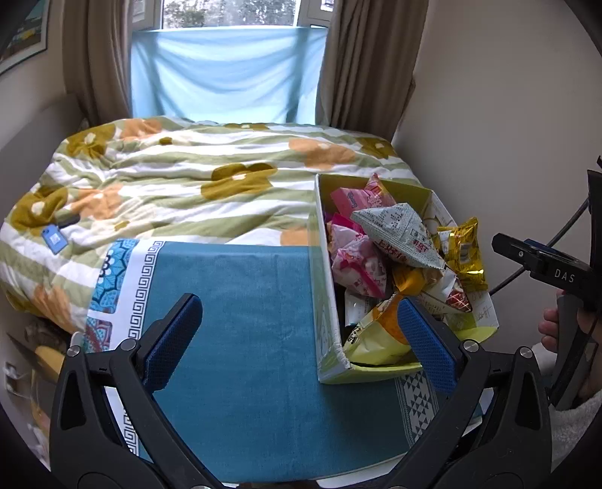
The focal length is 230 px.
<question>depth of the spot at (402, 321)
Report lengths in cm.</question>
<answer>10.7</answer>
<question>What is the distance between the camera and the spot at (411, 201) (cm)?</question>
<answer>40.9</answer>
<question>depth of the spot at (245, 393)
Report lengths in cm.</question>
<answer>24.0</answer>
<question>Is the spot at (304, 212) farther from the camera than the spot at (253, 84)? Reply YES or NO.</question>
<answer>NO</answer>
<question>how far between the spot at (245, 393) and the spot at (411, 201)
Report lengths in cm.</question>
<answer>42.4</answer>
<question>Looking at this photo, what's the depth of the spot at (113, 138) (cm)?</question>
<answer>77.1</answer>
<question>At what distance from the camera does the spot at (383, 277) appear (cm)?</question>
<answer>25.3</answer>
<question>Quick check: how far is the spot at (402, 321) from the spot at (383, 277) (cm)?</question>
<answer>15.3</answer>
